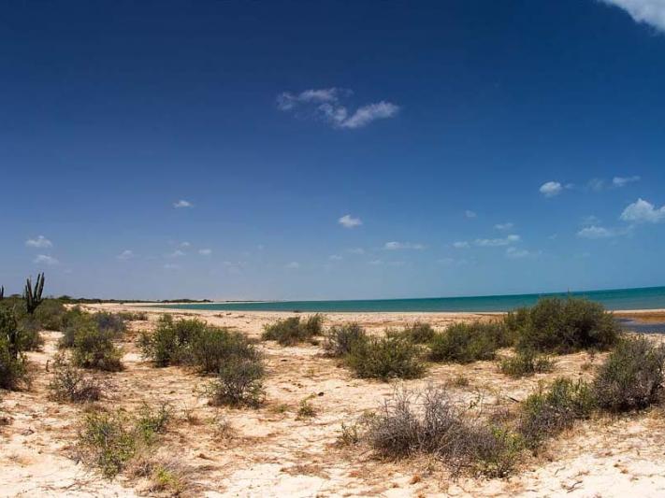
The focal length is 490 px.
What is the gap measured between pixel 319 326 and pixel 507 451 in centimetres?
1521

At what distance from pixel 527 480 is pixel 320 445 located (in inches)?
103

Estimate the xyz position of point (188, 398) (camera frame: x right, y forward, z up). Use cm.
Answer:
(-257, 873, -268)

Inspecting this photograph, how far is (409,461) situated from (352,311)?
5210 cm

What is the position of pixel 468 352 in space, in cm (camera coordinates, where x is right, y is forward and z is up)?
(353, 1252, -271)

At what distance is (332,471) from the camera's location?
5.30 metres

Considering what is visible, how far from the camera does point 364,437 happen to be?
6.05m

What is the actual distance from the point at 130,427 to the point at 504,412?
5301 millimetres

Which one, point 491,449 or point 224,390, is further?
point 224,390

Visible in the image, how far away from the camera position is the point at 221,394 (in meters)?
8.35

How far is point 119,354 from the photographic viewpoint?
38.2 feet

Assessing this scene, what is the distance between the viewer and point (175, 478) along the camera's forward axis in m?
4.79

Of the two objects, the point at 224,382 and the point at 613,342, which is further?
the point at 613,342

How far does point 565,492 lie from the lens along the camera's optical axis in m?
4.30

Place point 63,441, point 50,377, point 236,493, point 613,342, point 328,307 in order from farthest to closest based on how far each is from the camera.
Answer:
point 328,307
point 613,342
point 50,377
point 63,441
point 236,493

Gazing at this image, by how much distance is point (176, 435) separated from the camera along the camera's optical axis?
21.2 ft

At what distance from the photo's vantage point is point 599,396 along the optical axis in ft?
21.8

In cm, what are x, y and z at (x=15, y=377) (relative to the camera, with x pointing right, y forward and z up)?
(-549, 853, -223)

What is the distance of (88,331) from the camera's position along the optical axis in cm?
1207

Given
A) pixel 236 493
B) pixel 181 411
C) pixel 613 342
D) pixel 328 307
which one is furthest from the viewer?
pixel 328 307

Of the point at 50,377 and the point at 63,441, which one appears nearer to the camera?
the point at 63,441

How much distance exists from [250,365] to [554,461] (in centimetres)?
534

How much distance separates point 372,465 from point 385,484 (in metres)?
0.56
